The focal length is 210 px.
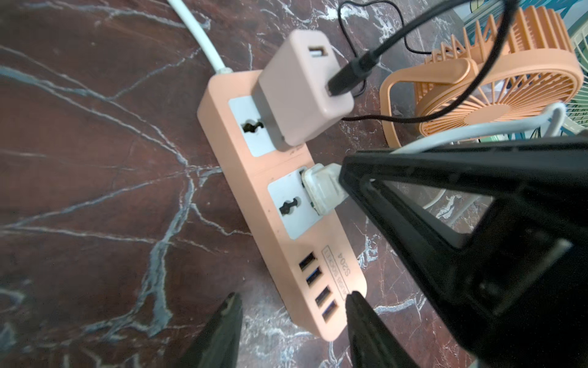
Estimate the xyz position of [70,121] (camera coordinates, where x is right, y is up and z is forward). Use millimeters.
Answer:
(-109, 28, 101)

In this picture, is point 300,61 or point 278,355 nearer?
point 300,61

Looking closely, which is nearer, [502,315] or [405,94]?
[502,315]

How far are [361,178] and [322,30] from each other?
202 mm

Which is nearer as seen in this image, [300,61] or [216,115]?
[300,61]

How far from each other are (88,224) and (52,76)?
0.07 meters

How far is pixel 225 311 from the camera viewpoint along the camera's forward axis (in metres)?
0.08

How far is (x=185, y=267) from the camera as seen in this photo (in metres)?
0.12

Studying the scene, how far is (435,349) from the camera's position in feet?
0.73

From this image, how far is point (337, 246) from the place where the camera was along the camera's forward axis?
13.7 centimetres

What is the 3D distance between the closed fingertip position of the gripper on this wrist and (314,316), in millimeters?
34

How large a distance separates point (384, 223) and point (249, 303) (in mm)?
94

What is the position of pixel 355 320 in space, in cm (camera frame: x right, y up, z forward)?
(2.5, -5.1, 8.3)

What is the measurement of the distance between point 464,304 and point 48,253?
0.17 m

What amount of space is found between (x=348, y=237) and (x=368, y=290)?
0.161 feet

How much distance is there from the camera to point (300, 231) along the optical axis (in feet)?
0.41

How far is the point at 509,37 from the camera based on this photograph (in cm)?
17.8

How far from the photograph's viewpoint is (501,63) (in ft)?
0.57

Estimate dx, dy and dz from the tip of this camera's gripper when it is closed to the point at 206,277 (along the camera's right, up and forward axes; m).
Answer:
(-0.050, -0.001, 0.024)

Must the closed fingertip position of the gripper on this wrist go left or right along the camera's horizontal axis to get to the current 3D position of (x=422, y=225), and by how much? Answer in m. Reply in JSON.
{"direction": "right", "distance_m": 0.057}

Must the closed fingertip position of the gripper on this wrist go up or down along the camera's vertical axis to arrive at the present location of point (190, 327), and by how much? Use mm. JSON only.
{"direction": "down", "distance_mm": 22}

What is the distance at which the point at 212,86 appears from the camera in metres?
0.11

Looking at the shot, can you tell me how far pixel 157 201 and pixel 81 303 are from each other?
0.05 m

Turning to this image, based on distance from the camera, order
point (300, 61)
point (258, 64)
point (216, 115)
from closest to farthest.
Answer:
point (300, 61) < point (216, 115) < point (258, 64)

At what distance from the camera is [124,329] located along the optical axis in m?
0.10

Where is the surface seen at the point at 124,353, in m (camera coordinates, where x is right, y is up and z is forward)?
(-0.078, -0.074, 0.095)

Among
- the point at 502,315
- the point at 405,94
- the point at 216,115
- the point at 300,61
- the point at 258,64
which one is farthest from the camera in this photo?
the point at 405,94
